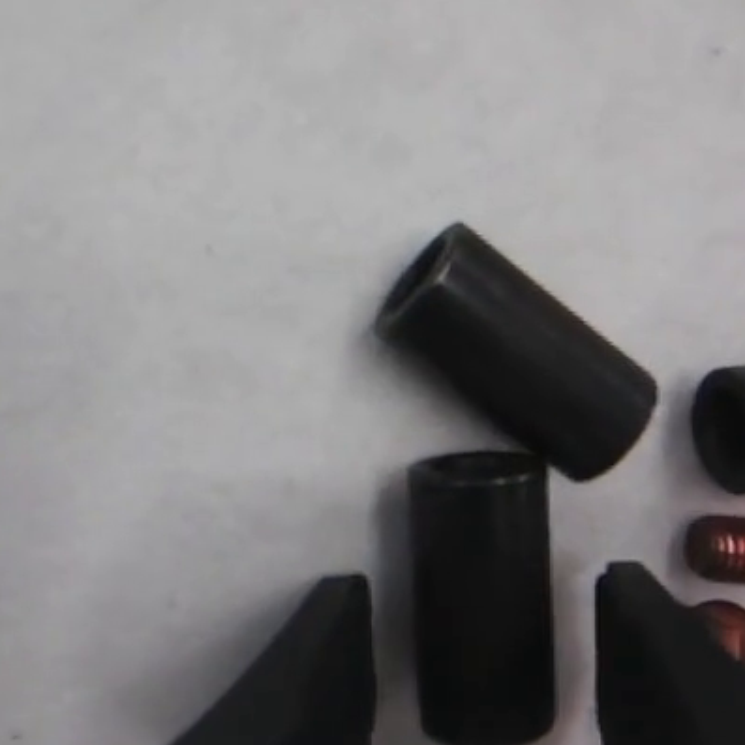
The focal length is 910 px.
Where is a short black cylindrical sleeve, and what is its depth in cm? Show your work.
Location: (481, 603)
Opposite edges: (412, 604), (551, 599)
Span in pixels = √((551 − 412)² + (604 − 599)²) = 139 px
True span ≈ 1.7 cm
Depth = focal length × true span ÷ span in pixels = 910 × 1.7 ÷ 139 = 11.1 cm
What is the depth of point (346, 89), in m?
0.113
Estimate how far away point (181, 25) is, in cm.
10.7
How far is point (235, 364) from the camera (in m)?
0.111
